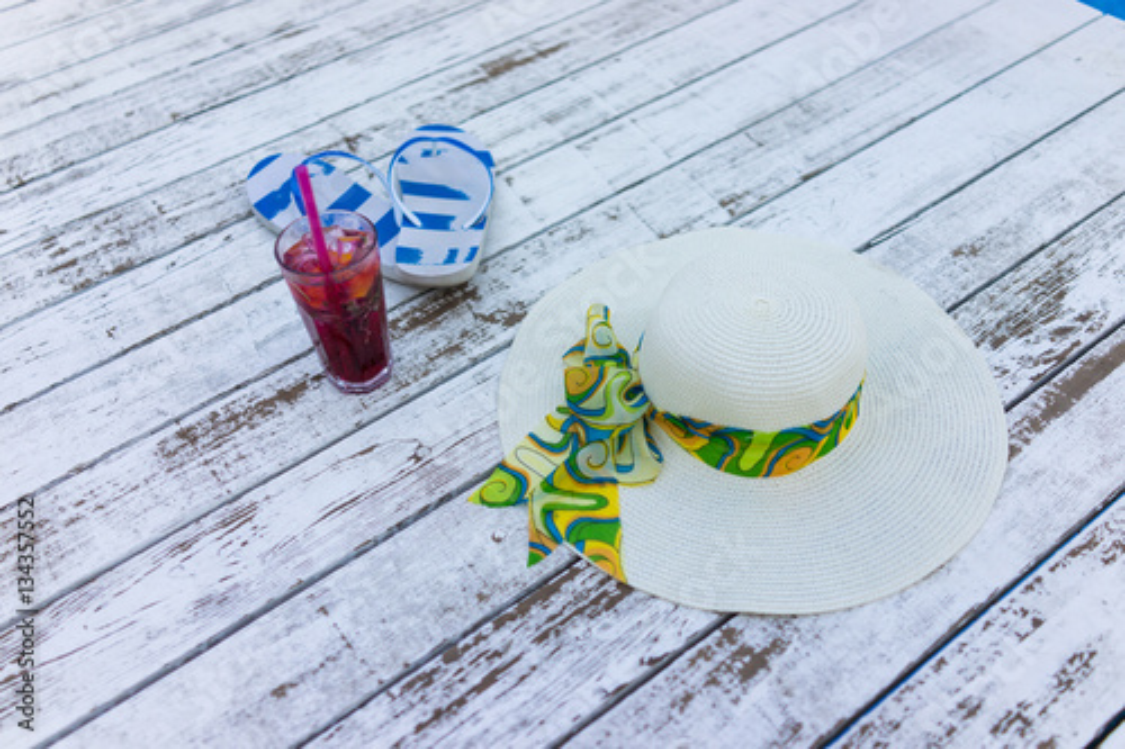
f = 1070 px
Of the pink striped straw and the striped sandal at pixel [439, 205], the camera is closer to the pink striped straw.
In reality, the red drink in glass is 0.071 m wide.
The hat crown has a width of 0.170 m.
Side to side, the width of the white straw sun hat is about 0.399 m.
The distance of the pink striped straw at pixel [313, 219] from the striped sandal at pixel [439, 205] is about 0.310 m.
As the crow flies, the patterned fabric scarf at pixel [626, 448] to the hat crown at pixel [754, 343] is 0.150 m.
In reality, the pink striped straw is 0.008 m wide.
